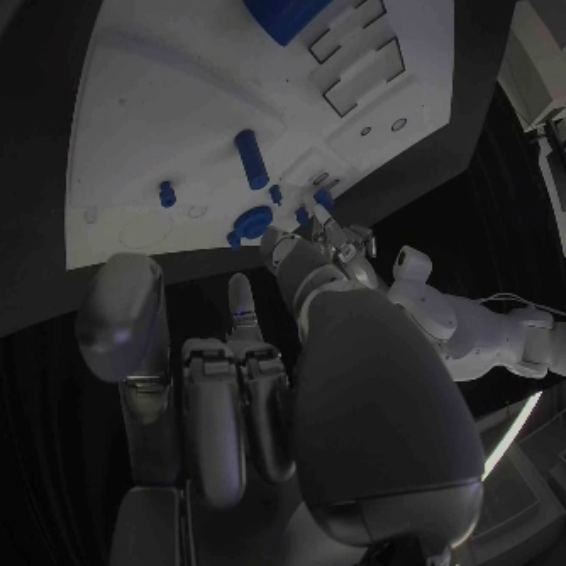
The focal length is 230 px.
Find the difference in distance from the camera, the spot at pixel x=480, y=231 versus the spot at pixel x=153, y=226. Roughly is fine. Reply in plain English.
Estimated 79 centimeters.
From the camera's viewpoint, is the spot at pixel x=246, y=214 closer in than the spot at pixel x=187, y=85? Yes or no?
no
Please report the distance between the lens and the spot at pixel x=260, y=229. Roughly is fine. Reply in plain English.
Roughly 35 centimeters.
